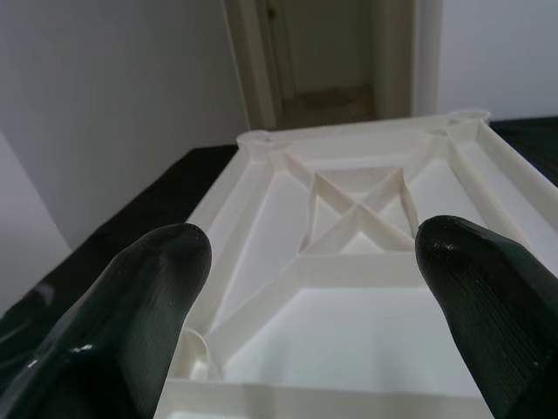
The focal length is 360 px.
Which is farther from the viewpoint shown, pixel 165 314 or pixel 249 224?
pixel 249 224

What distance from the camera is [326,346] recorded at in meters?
0.217

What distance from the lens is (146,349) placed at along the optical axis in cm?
6.5

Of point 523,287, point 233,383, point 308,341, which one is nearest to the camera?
point 523,287

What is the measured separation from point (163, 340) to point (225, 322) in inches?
6.26

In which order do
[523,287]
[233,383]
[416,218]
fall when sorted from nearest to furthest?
1. [523,287]
2. [233,383]
3. [416,218]

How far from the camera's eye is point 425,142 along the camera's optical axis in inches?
16.49

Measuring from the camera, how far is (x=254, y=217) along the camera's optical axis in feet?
1.135

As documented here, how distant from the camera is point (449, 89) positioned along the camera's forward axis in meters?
0.509

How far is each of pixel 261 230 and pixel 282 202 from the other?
0.177 feet

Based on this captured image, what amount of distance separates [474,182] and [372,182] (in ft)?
0.311

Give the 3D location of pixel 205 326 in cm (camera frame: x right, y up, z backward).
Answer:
(-5.1, -7.5, -22.8)

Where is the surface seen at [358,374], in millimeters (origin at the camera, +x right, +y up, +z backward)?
(42, -91, -196)

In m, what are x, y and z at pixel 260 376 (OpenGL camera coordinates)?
(-0.013, -0.096, -0.203)

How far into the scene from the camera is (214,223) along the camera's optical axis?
0.324 metres

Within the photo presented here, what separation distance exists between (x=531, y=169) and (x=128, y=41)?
904mm

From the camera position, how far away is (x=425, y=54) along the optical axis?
548mm

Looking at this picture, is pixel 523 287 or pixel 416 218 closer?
pixel 523 287

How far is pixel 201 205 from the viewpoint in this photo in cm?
34.2

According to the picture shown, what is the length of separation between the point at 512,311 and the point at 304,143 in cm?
40.9

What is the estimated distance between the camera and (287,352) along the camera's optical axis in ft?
0.712

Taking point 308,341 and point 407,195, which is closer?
point 308,341

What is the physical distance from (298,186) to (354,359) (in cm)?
22.4
